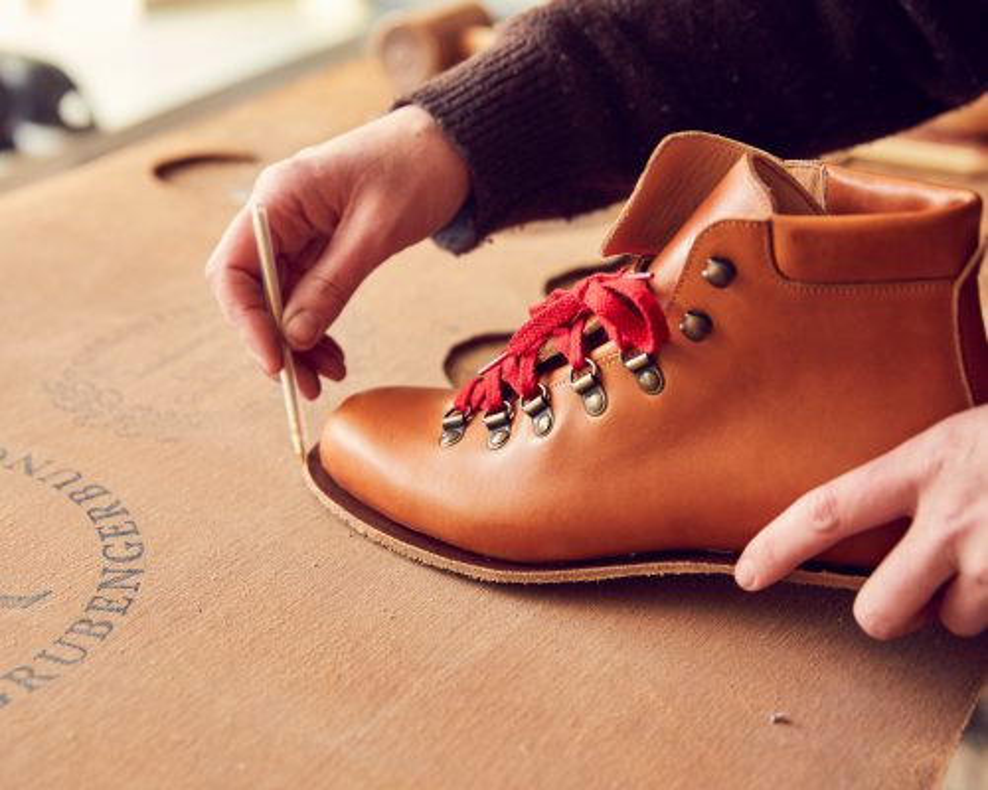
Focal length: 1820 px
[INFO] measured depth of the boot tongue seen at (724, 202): 74.2 cm
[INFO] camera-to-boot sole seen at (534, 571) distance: 78.8 cm
